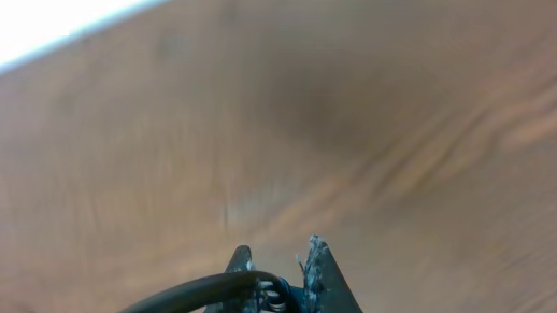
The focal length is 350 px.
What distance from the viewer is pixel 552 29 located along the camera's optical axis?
35.5cm

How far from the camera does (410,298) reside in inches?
11.68

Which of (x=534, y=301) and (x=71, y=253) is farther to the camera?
(x=71, y=253)

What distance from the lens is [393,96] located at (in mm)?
358

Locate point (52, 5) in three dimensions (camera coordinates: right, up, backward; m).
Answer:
(-0.271, 0.181, -0.410)

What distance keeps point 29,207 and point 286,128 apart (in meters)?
0.297

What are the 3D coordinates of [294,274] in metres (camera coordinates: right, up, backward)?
(0.014, -0.107, -0.316)

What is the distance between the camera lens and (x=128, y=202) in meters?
0.363

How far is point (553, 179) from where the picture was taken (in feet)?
1.017

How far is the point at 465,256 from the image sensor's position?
30.1 cm

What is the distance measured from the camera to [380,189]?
0.330 metres

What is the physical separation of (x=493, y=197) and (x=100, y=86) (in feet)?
1.434

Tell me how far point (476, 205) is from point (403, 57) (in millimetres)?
166

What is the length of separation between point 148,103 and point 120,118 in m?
0.037

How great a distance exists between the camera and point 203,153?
0.369m

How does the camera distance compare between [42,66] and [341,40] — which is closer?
[341,40]

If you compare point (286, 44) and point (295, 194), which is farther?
point (286, 44)
